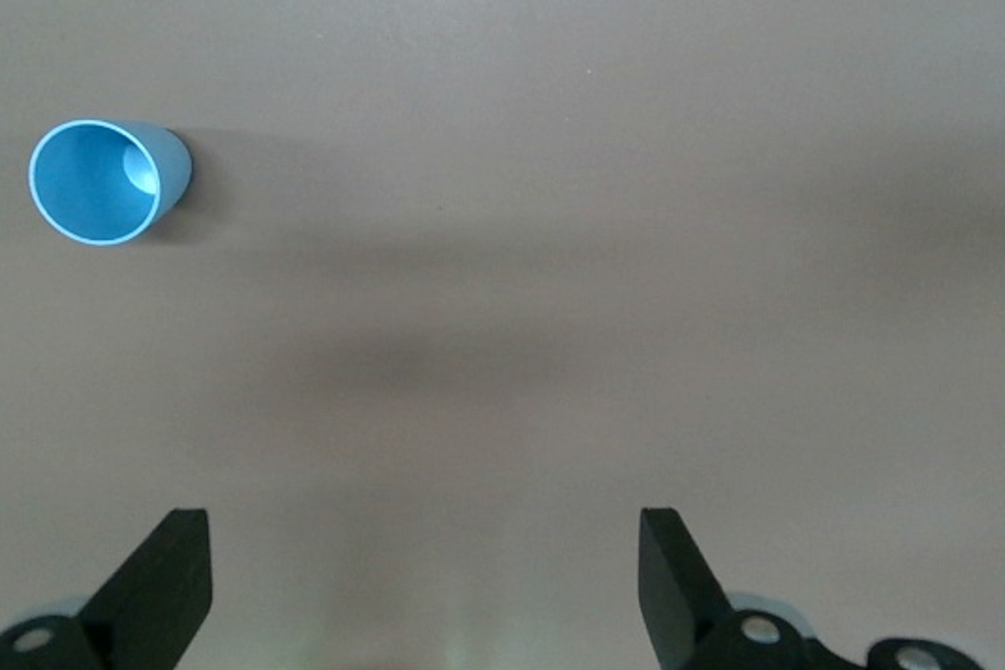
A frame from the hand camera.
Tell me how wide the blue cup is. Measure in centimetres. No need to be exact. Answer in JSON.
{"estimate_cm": 10}

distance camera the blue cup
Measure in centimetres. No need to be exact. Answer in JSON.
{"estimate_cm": 52}

